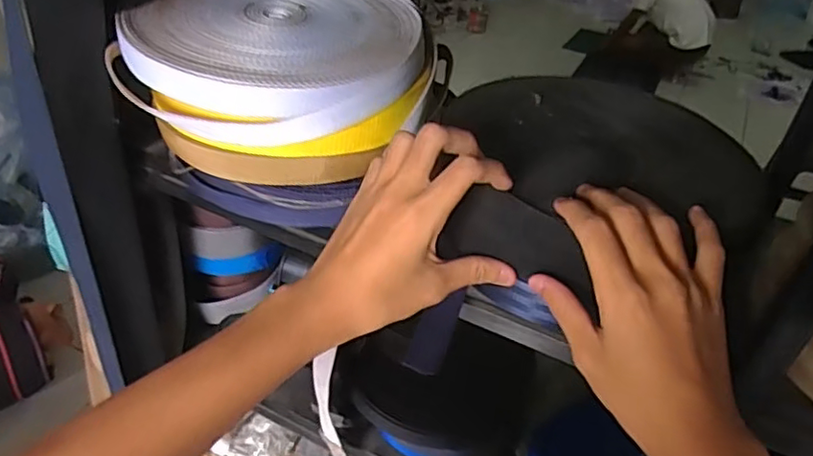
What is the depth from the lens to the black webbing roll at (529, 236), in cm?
44.7
